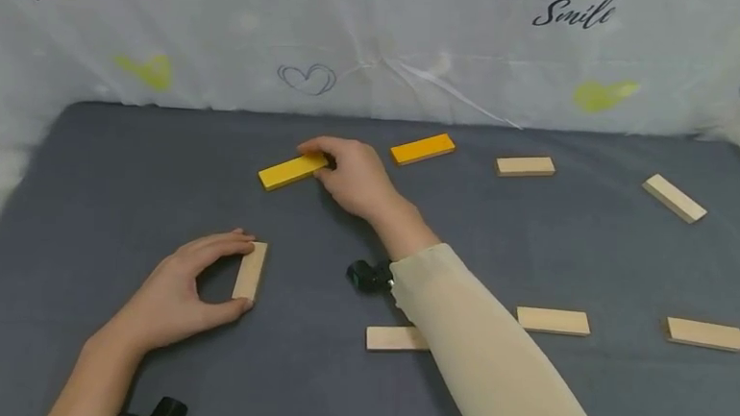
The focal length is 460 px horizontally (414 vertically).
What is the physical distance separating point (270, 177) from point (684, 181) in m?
0.545

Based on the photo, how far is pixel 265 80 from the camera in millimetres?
599

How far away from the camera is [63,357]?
0.476 m

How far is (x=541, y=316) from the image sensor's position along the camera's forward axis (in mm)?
527

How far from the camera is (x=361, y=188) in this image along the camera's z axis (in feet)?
1.716

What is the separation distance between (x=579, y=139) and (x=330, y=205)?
0.370 meters

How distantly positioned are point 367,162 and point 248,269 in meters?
0.194

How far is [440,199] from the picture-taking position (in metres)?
0.610

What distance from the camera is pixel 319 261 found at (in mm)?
563

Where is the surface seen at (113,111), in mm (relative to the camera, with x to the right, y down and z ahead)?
(-389, -160, 656)

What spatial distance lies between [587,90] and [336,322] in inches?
17.52

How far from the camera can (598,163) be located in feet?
2.081

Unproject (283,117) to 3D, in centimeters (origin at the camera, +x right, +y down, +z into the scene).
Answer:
(-13.1, -15.2, 67.4)

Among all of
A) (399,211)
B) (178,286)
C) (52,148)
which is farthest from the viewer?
(52,148)

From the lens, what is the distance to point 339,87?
23.42 inches

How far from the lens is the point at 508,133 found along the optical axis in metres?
0.659

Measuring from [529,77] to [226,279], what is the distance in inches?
17.90

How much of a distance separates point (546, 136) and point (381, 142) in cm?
23.5

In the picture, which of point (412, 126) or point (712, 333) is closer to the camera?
point (712, 333)

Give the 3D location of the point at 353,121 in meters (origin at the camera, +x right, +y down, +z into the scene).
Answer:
(-0.025, -0.144, 0.676)

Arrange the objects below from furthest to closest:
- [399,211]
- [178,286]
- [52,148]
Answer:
[52,148] > [399,211] > [178,286]

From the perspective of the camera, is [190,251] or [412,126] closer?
[190,251]

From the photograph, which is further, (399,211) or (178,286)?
(399,211)
